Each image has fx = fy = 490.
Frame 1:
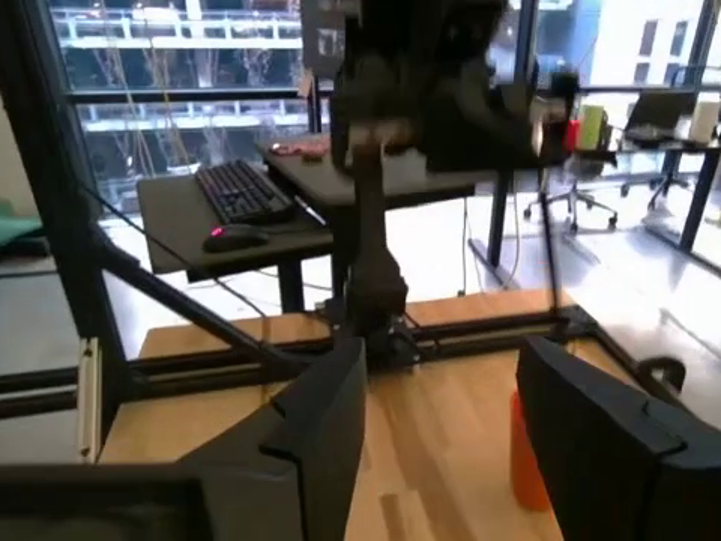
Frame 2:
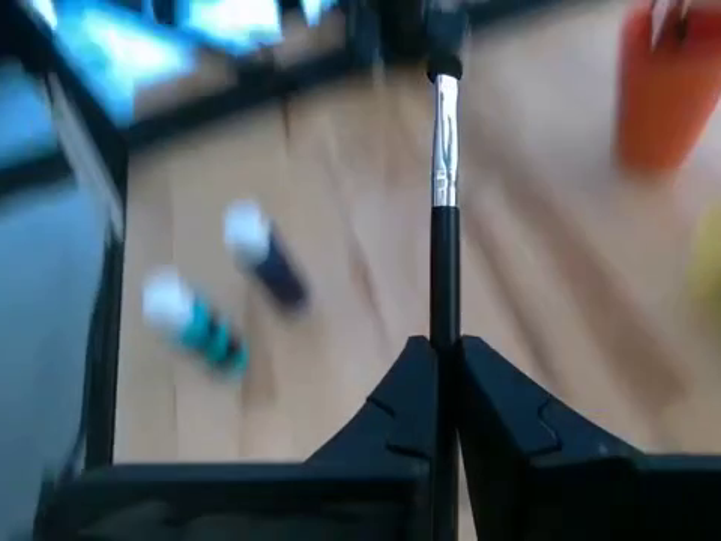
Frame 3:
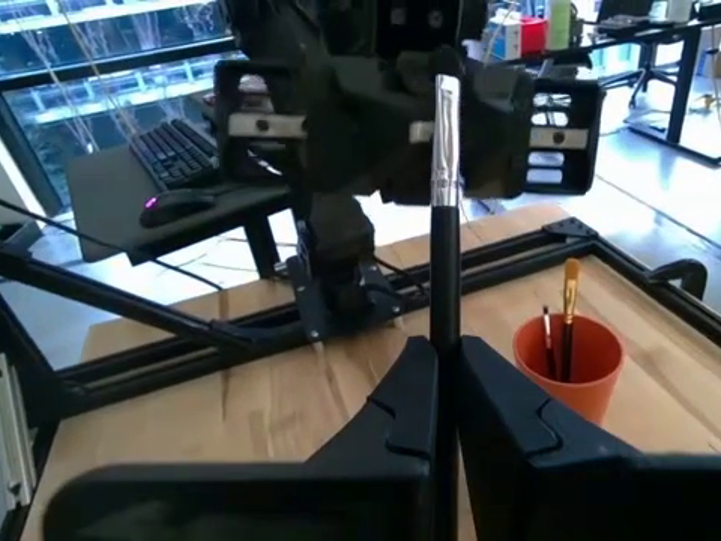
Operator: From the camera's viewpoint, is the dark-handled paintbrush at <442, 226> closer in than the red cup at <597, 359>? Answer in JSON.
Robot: {"result": true}
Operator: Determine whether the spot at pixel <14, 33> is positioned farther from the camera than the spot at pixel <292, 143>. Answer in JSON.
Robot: {"result": true}
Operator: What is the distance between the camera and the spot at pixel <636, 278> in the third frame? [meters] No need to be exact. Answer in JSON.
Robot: {"result_m": 0.6}
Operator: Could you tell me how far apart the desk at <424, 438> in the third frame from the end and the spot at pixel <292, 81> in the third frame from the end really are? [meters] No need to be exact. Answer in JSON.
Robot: {"result_m": 3.3}
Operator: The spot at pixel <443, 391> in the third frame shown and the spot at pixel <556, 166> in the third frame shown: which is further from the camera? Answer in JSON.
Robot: {"result": "spot at pixel <556, 166> in the third frame shown"}
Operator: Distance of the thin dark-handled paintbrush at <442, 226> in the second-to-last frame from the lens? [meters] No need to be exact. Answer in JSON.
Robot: {"result_m": 0.1}
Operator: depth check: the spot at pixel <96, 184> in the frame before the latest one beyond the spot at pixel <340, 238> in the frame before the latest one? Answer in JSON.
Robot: {"result": true}
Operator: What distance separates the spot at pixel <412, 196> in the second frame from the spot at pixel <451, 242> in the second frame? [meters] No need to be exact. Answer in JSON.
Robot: {"result_m": 0.4}
